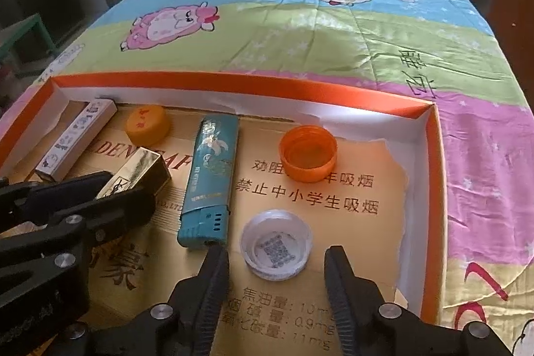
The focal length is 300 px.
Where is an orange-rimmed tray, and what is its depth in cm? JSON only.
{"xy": [436, 183], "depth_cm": 11.9}
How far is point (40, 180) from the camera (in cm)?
16.8
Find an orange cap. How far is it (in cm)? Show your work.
Location: (308, 153)
Endpoints: (279, 154), (337, 154)
Size in the image = 337 - 279 = 58 px
True size ≈ 2.9 cm
Depth = focal length × true size / size in the image = 300 × 2.9 / 58 = 15.0 cm
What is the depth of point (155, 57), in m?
0.250
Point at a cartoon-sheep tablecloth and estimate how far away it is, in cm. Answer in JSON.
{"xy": [333, 36], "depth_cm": 24.0}
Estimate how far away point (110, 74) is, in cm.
18.4
